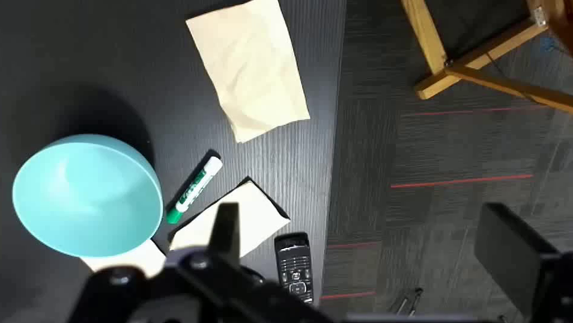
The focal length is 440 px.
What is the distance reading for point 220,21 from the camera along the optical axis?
50.0cm

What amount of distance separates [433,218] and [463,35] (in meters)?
0.74

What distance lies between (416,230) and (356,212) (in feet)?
0.94

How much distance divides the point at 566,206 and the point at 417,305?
0.77 metres

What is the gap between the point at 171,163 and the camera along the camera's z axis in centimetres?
58.7

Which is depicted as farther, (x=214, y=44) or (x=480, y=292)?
(x=480, y=292)

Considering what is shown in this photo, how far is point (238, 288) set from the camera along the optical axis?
9.8cm

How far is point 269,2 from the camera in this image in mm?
497

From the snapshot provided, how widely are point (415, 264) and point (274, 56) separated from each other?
5.301 ft

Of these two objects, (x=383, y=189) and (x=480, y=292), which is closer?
(x=383, y=189)

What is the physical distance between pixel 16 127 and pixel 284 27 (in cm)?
34.6

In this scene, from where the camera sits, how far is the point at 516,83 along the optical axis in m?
1.20

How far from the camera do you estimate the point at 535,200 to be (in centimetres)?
183.1

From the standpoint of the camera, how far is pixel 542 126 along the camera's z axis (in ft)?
5.38

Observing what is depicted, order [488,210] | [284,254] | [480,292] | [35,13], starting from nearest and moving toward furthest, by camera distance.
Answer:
1. [488,210]
2. [35,13]
3. [284,254]
4. [480,292]

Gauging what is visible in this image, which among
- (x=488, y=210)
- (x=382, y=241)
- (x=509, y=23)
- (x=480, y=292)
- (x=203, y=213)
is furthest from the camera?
(x=480, y=292)

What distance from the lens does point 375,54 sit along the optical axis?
4.649 feet

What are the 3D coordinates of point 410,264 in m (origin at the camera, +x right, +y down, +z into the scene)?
(0.537, 0.449, 1.921)

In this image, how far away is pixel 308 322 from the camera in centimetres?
8.6

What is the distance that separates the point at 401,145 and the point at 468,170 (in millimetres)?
309

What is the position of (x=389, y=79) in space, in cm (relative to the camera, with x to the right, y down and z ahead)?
(33.8, -26.9, 146.7)

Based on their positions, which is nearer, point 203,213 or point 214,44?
point 214,44

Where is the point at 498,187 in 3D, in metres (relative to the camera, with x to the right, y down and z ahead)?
(0.837, 0.103, 1.765)
